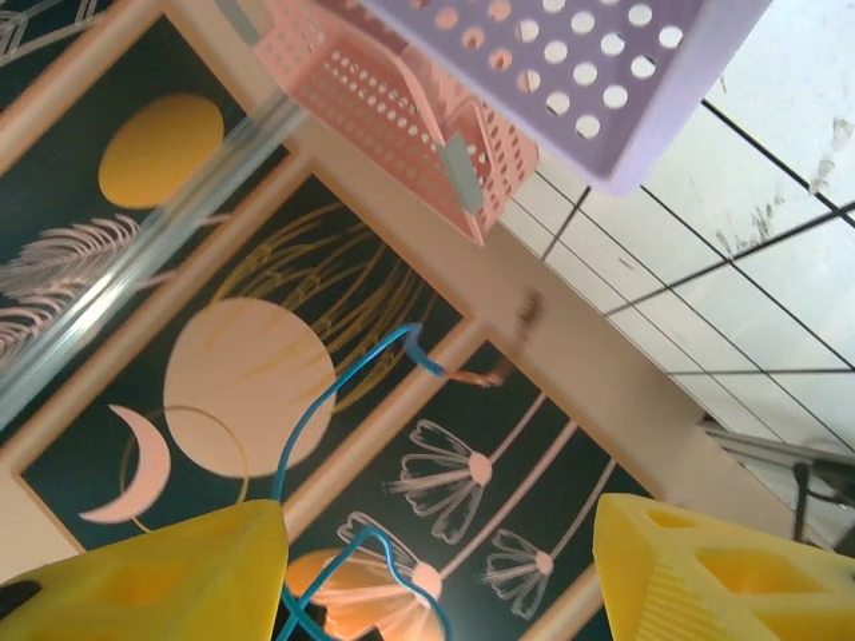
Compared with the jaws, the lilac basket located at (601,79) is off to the right.
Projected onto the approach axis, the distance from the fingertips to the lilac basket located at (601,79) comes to 0.143 m.
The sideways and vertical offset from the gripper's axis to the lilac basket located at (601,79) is 0.061 m to the right and 0.068 m up.
